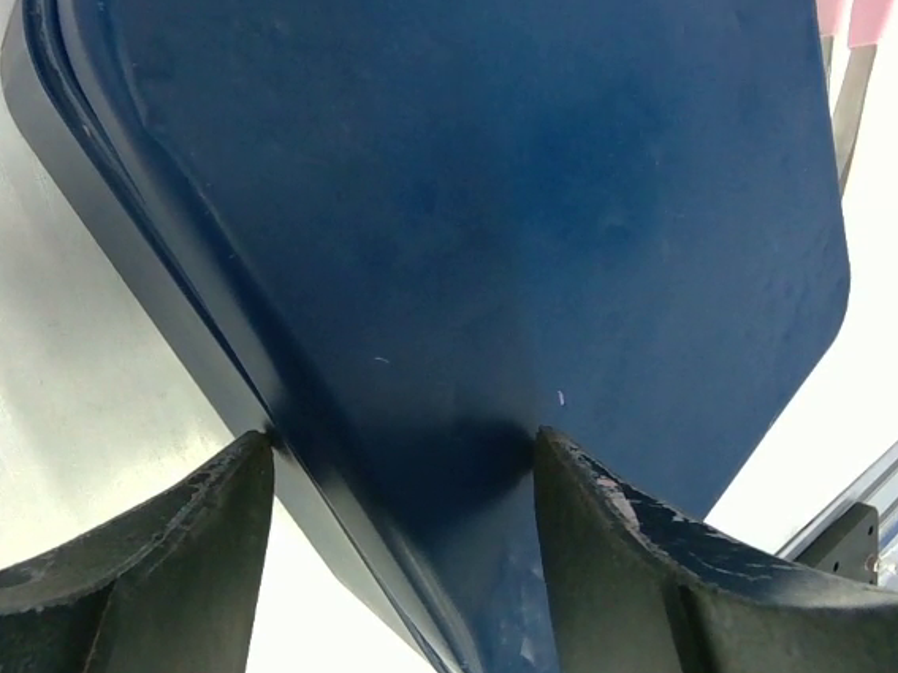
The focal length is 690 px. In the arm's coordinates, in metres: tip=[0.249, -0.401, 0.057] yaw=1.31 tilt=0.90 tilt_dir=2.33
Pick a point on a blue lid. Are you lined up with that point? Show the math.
Blue lid: at (475, 179)
Spot straight below the gripper: (400, 442)
Error right in the image ≈ 0.005 m
Error up in the image ≈ 0.054 m
Image right, in the arm's axes = (cos(yaw), sin(yaw)) = (cos(1.31), sin(1.31)) = (0.258, 0.966)
Image up, in the arm's axes = (-sin(yaw), cos(yaw)) = (-0.966, 0.258)
Move = error right * image right + error up * image up = 0.005 * (0.258, 0.966) + 0.054 * (-0.966, 0.258) = (-0.051, 0.019) m
Target = tip + move = (0.249, -0.401) + (-0.051, 0.019) = (0.198, -0.382) m
Distance to move = sqrt((-0.051)^2 + 0.019^2) = 0.054 m
Lined up (within 0.02 m)? 0.054 >= 0.02, so no
